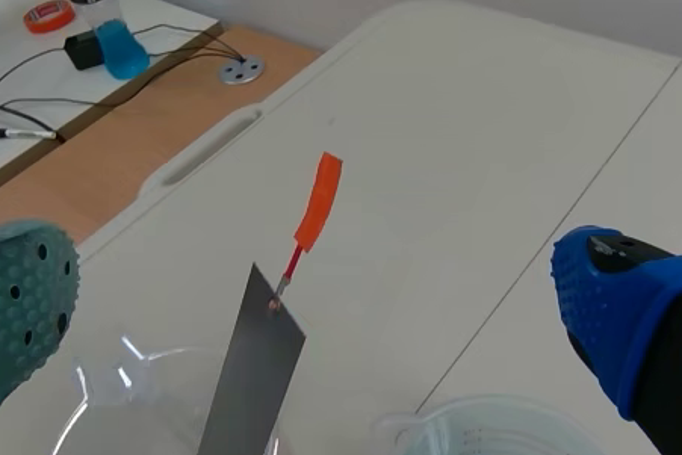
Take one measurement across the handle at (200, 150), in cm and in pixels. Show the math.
Real span ~ 12.6 cm
Edge pixels: (143, 195), (258, 106)
Span in pixels = sqrt((258 - 143)**2 + (195 - 106)**2) = 145 px
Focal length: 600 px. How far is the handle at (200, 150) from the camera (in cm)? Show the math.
Depth = focal length * real span / span in pixels = 600 * 12.6 / 145 = 52.1 cm
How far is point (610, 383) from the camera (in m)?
0.10
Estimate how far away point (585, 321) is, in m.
0.10
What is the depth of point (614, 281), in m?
0.10
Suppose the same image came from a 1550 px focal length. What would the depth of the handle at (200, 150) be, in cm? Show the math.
Depth = focal length * real span / span in pixels = 1550 * 12.6 / 145 = 134.7 cm
